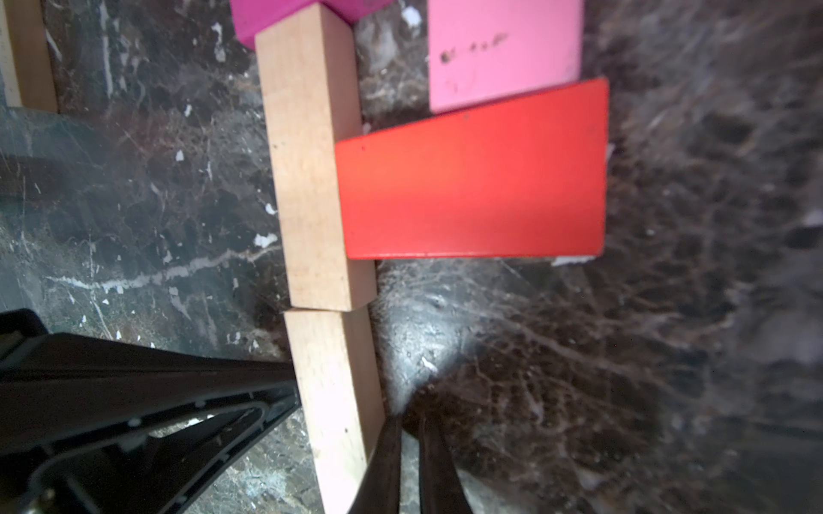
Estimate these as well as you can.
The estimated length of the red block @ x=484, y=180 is 6.0 cm.
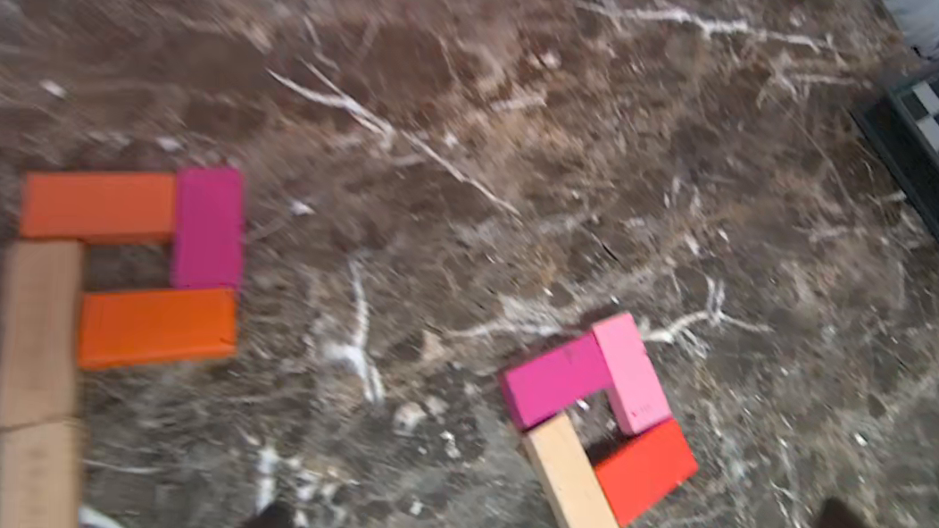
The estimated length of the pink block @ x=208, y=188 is 5.8 cm.
